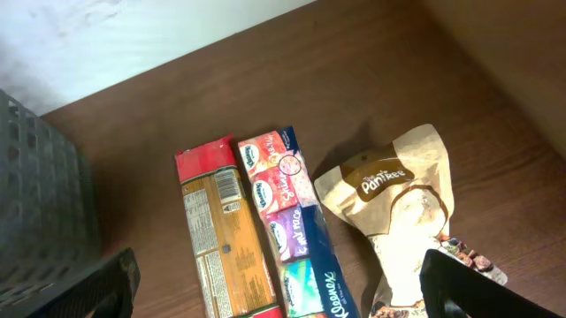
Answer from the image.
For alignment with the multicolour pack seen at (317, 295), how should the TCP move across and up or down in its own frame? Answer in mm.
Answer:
35 mm to the right and 167 mm down
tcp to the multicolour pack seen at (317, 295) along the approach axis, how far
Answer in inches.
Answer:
5.0 in
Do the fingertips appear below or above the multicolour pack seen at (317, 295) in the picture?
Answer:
above
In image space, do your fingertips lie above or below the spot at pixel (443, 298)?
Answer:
above
